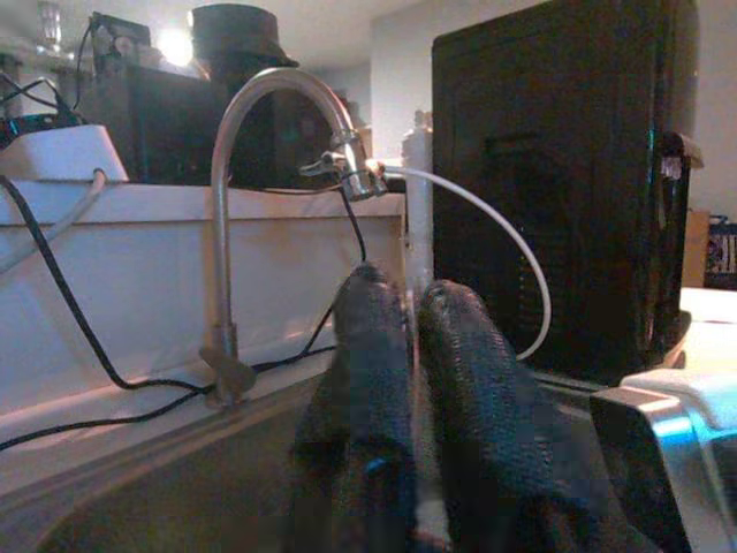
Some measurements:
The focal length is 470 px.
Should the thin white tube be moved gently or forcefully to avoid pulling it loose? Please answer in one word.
Gently
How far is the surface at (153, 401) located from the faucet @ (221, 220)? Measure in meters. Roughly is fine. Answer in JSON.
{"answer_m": 0.20}
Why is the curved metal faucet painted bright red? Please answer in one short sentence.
The faucet is not red; it has a silver metallic finish.
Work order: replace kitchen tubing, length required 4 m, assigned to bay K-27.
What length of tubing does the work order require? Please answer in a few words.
4 m
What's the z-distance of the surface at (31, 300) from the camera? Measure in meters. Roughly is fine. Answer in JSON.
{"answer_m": 0.39}
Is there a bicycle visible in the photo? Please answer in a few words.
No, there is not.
